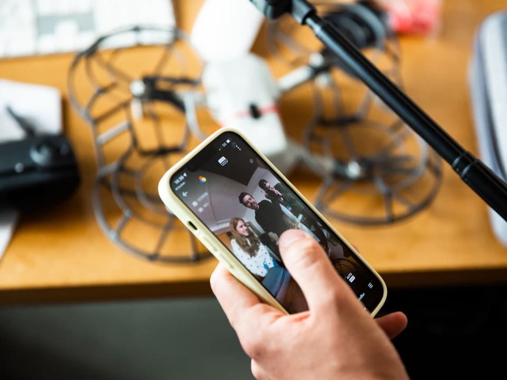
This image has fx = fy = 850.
farther from lens, the smartphone or the point at (30, 209) ... The point at (30, 209).
the point at (234, 162) camera range ... 544 mm.
which nearer the yellow phone case vs the point at (165, 240) ... The yellow phone case.
distance from camera to the point at (175, 240) ... 710 mm.
distance between the yellow phone case at (218, 245) and the point at (175, 240) ... 201 mm.
